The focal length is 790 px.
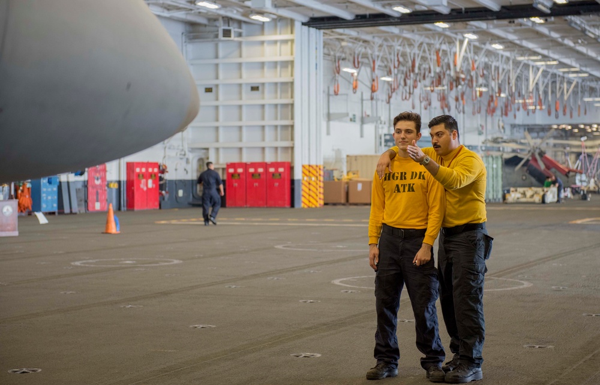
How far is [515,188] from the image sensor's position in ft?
138

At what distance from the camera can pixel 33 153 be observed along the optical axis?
236cm

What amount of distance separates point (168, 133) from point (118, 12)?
0.48m

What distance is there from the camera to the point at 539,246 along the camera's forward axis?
1565 cm

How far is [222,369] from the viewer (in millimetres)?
5945

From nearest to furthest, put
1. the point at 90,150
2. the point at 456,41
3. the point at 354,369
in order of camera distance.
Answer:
the point at 90,150 → the point at 354,369 → the point at 456,41

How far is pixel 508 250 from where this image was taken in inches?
591

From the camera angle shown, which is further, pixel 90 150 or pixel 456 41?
pixel 456 41

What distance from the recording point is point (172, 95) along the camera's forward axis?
2684 mm

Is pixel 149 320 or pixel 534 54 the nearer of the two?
pixel 149 320

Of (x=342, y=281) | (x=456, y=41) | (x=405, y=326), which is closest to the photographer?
(x=405, y=326)

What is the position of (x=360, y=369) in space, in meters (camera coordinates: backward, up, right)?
(-5.96, -1.33, 0.45)

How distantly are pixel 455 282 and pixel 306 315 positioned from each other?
115 inches

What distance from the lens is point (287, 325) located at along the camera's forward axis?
25.2 feet

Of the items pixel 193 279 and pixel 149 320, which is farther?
pixel 193 279

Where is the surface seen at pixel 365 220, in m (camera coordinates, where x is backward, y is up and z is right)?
(-25.12, -0.88, 2.06)

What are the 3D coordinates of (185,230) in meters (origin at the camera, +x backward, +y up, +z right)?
(-20.94, -1.01, -3.03)

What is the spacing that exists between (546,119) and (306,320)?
61912 mm

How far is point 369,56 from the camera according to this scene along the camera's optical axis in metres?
46.7

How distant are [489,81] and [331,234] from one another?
3420cm

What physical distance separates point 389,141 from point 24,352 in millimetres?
47475

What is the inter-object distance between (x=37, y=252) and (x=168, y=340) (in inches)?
355

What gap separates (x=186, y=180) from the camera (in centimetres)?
3588
